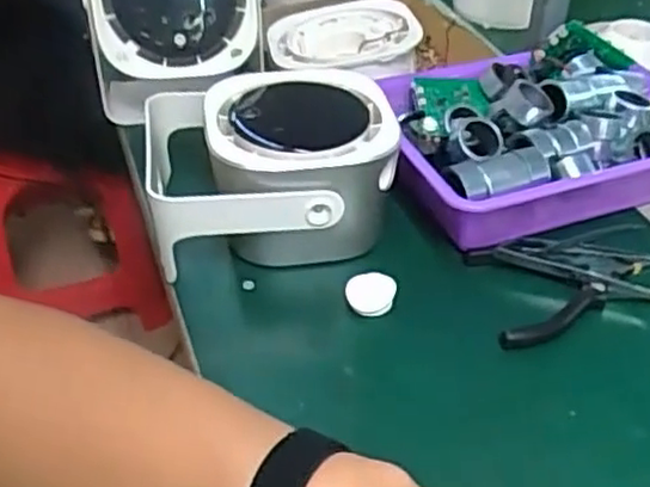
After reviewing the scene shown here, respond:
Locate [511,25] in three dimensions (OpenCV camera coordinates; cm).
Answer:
(23.2, -27.1, 98.6)

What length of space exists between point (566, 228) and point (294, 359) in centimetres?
24.9

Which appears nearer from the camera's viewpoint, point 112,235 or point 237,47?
point 237,47

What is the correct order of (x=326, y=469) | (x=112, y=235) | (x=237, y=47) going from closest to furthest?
(x=326, y=469) → (x=237, y=47) → (x=112, y=235)

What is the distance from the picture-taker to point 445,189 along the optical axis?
582 mm

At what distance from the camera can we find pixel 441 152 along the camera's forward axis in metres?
0.658

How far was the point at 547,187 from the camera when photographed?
1.941ft

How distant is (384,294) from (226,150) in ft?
0.506

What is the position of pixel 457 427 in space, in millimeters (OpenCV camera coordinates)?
(92, 129, 555)

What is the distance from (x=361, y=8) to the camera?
80.3cm

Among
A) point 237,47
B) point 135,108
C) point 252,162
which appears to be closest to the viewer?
point 252,162

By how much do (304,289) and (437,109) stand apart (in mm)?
208

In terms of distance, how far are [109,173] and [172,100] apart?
758mm

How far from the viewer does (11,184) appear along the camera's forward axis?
4.409ft

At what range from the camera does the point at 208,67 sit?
74.2 centimetres

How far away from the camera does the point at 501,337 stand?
558 mm

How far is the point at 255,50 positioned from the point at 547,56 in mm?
271

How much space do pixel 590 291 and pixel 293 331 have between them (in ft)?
0.750

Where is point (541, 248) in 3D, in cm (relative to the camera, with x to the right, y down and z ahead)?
(17.2, 0.4, 62.7)

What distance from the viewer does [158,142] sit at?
67.8cm

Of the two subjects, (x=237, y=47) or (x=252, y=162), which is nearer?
(x=252, y=162)

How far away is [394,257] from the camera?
62.5cm

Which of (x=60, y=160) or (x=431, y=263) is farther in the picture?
(x=60, y=160)
